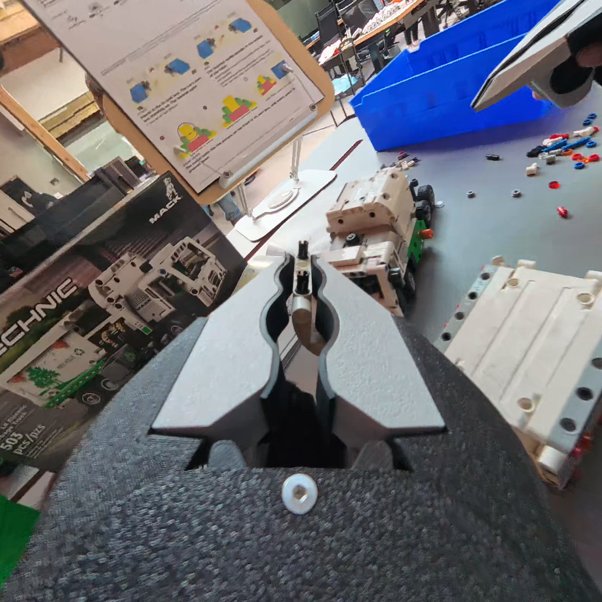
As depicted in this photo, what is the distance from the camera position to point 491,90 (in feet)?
0.774

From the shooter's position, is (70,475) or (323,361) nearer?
(70,475)

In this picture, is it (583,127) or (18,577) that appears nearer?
(18,577)

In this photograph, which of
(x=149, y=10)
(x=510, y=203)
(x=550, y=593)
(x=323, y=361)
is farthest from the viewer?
(x=149, y=10)

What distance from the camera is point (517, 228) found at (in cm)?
27.4

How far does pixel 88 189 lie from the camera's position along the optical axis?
104.6 centimetres

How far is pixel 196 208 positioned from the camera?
1.343 ft

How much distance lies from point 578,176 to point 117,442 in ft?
1.331

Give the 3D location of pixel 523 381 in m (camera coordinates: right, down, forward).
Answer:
(0.109, 0.039, 0.142)

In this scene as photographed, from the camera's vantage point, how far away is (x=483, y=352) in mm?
159

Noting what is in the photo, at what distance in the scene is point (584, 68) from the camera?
213mm

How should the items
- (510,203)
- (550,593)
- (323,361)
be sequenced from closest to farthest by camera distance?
(550,593) → (323,361) → (510,203)

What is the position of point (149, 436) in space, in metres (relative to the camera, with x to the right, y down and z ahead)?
(-0.032, 0.029, 0.063)

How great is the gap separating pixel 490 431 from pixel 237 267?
437mm

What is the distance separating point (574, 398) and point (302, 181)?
61.3 cm

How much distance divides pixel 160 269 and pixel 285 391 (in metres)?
0.248

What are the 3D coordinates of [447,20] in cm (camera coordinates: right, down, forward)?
(189.4, -364.6, 362.9)

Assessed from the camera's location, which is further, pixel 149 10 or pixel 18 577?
pixel 149 10

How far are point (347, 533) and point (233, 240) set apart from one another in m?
0.624

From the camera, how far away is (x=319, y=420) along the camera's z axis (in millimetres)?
237

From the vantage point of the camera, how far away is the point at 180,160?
0.457 m

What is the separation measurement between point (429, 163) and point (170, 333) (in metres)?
0.454

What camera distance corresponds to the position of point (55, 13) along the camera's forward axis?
0.438 m
